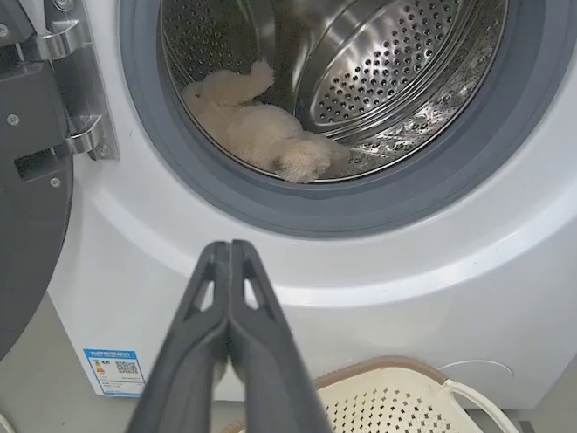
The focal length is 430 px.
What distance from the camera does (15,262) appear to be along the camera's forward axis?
13.26 inches

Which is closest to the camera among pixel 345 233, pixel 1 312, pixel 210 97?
pixel 1 312

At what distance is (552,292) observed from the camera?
0.477m

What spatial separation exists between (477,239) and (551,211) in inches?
2.70

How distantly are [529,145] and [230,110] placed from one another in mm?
346

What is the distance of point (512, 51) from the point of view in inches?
15.46

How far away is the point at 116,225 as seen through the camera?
42.5 cm

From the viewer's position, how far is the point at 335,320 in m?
0.497

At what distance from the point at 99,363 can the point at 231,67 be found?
0.440m

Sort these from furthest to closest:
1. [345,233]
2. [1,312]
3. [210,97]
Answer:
[210,97]
[345,233]
[1,312]

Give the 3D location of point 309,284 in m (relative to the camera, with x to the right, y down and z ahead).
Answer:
(0.022, 0.076, 0.487)

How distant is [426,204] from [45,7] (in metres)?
0.369

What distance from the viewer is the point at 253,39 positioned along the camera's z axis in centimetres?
60.4

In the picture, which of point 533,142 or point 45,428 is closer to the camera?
point 533,142

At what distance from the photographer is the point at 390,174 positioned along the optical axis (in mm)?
484

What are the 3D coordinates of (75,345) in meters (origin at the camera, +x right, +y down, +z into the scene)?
(-0.281, 0.169, 0.532)

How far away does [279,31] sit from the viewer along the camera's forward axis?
0.616 metres

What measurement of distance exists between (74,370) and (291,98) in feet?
1.804

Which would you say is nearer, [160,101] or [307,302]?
[160,101]

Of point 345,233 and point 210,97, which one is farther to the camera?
point 210,97

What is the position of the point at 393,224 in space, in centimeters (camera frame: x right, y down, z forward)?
(10.4, 0.9, 45.1)

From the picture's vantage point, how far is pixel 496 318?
49.9 cm

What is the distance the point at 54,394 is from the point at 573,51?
770 mm
